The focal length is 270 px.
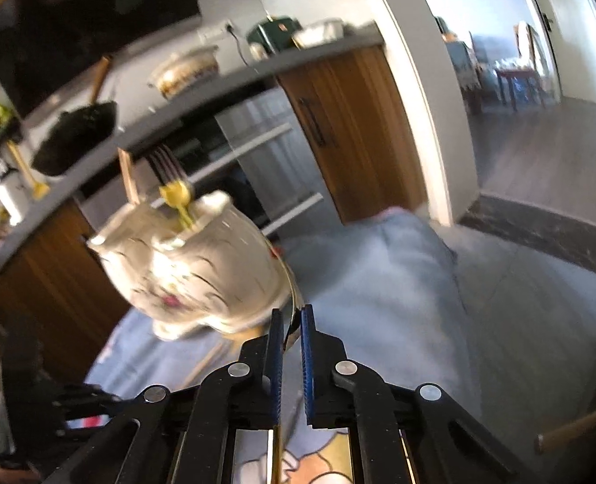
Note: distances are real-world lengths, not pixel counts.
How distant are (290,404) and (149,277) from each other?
167 mm

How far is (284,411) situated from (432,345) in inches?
4.53

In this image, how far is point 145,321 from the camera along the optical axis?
338mm

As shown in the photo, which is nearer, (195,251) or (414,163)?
(195,251)

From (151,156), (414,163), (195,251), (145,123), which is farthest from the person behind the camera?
(414,163)

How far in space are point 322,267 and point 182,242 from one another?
14.7cm

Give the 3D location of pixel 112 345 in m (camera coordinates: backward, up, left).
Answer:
(-0.318, -0.153, 0.277)

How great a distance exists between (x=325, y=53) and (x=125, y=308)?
2.948 feet

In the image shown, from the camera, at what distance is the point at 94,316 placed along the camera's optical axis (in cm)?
55.7

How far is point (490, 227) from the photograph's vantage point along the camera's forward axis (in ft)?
2.939

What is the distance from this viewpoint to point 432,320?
179 mm

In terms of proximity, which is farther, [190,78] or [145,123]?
[190,78]

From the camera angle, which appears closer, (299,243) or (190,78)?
(299,243)

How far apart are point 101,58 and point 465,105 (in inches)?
106.36

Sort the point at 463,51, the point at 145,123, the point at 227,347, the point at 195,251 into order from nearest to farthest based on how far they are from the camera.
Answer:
the point at 195,251 < the point at 227,347 < the point at 145,123 < the point at 463,51

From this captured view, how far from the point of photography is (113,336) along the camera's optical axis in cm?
33.4

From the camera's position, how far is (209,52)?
72.0 centimetres

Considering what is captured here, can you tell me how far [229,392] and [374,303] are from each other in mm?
174

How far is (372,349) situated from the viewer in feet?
0.604

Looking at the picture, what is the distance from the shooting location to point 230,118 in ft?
2.013

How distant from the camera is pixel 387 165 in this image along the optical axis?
2.962 feet

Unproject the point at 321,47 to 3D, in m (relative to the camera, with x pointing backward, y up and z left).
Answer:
(-0.640, 0.563, -0.070)

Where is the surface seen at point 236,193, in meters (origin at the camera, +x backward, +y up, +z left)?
(-0.677, 0.124, 0.156)
